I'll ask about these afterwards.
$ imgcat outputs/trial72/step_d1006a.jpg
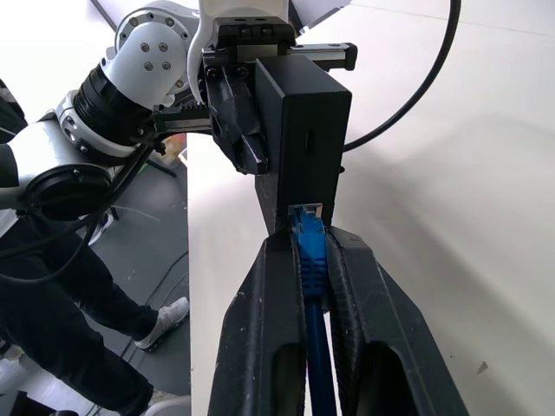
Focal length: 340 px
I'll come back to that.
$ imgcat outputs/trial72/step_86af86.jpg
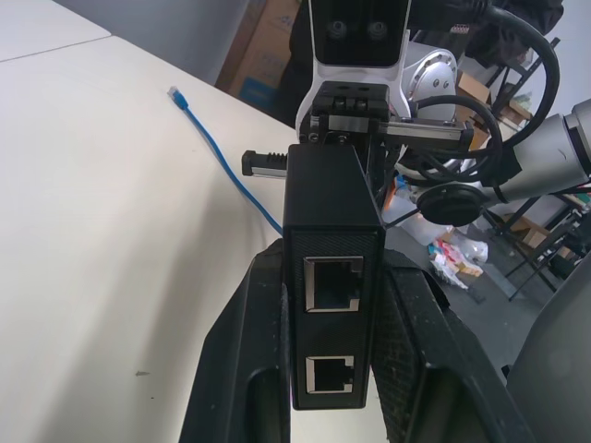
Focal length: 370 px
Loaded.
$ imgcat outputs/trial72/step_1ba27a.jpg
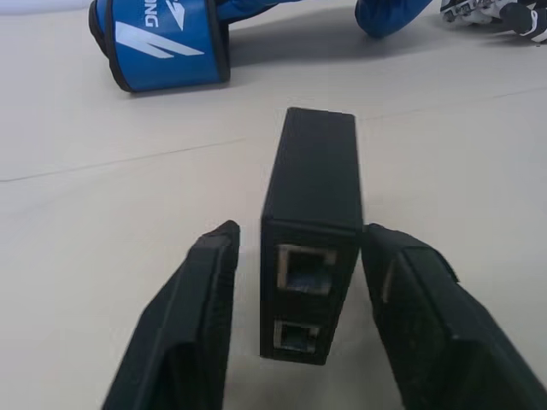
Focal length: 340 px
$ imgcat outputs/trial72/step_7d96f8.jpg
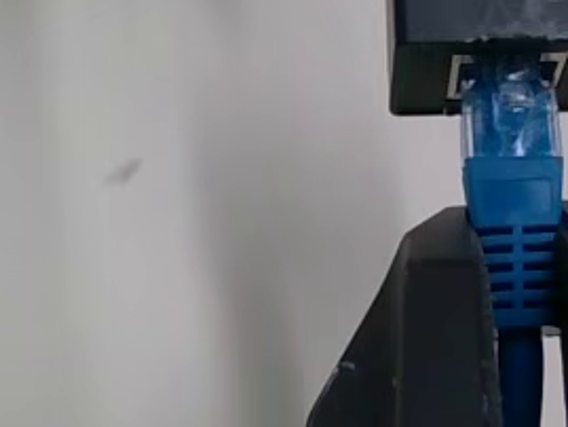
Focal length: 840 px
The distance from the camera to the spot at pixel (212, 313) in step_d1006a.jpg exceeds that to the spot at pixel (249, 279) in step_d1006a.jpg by 209 millimetres.
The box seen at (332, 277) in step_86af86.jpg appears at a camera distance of 76 millimetres.
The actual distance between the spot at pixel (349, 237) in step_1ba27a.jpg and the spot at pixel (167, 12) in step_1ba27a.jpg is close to 199 millimetres.
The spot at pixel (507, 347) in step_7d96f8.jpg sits 90 millimetres from the camera.
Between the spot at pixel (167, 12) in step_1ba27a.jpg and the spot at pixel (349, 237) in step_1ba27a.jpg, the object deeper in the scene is the spot at pixel (167, 12) in step_1ba27a.jpg.
